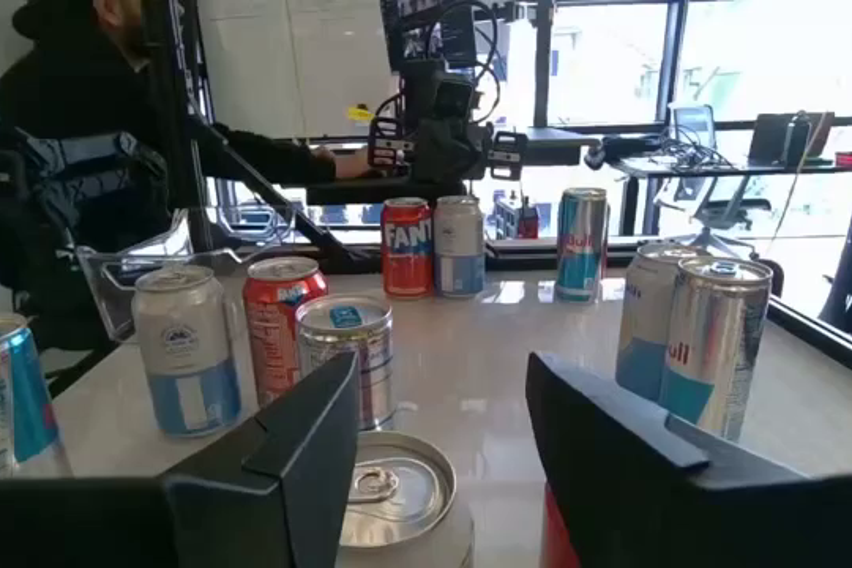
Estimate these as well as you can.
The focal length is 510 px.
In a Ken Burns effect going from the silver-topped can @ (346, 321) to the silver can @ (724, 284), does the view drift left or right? Right
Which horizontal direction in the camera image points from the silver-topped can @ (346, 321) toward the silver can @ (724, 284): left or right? Right
